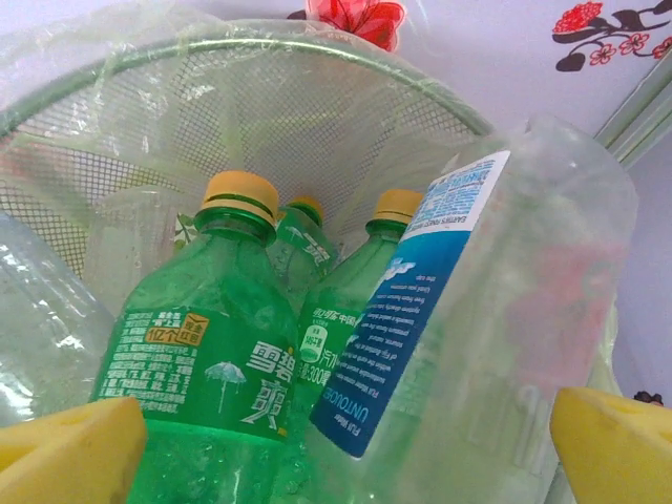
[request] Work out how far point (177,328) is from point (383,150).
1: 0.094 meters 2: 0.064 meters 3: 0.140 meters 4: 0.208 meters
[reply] 3
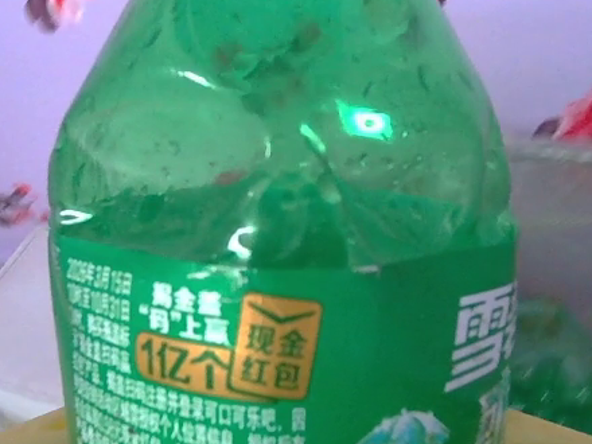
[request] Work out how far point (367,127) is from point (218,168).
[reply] 0.018 meters.
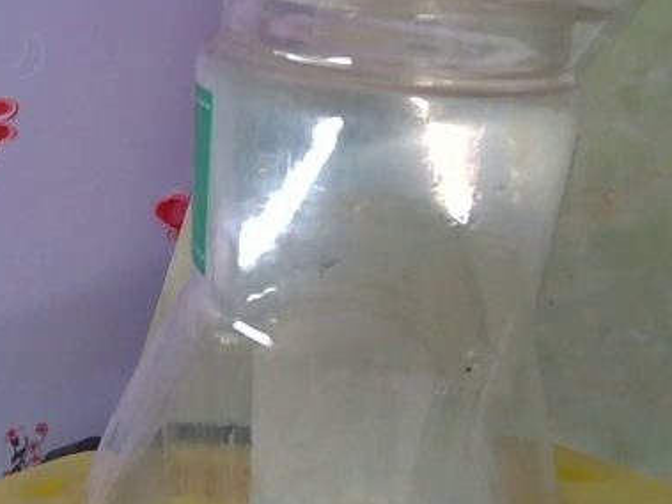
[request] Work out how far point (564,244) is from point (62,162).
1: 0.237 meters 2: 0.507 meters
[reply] 2
